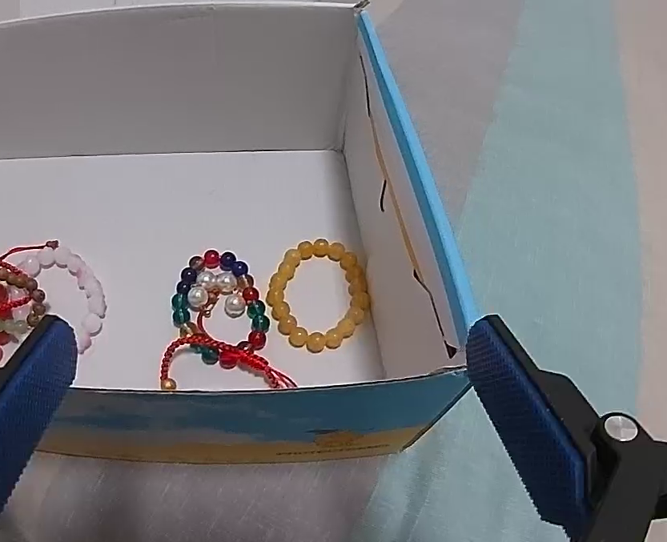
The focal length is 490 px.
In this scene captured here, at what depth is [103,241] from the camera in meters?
0.294

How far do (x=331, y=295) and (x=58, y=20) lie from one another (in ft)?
0.795

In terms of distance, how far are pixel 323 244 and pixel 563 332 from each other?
0.162 m

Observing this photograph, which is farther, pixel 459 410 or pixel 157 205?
pixel 157 205

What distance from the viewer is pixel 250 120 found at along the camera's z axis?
1.079 ft

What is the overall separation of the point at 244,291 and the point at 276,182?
0.309ft

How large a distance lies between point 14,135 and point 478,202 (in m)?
0.350

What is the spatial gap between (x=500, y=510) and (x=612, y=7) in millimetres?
752

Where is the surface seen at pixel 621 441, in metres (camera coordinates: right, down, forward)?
(0.049, 0.031, 0.070)

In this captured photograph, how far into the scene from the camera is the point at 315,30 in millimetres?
278

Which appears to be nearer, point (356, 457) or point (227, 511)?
point (227, 511)

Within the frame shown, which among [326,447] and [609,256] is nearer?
[326,447]

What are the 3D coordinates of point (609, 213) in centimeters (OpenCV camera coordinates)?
(22.2, -3.7, 34.9)

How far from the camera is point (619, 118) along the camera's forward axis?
0.437m

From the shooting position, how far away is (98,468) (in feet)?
0.721

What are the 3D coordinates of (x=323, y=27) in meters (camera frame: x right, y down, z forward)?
(-0.004, -0.148, 0.277)

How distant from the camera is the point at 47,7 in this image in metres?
0.411

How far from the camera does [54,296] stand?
0.267 metres

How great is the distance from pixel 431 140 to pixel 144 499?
322mm

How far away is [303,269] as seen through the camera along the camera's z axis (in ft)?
0.981

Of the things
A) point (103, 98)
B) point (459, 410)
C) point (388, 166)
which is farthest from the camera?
point (103, 98)

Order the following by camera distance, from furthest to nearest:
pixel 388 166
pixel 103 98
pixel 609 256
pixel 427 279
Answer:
pixel 609 256, pixel 103 98, pixel 388 166, pixel 427 279

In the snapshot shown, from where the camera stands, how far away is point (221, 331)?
0.269 m
